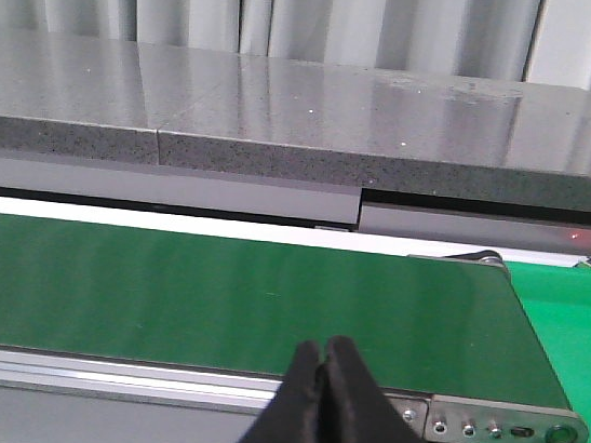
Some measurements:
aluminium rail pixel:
(142, 370)
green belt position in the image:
(249, 303)
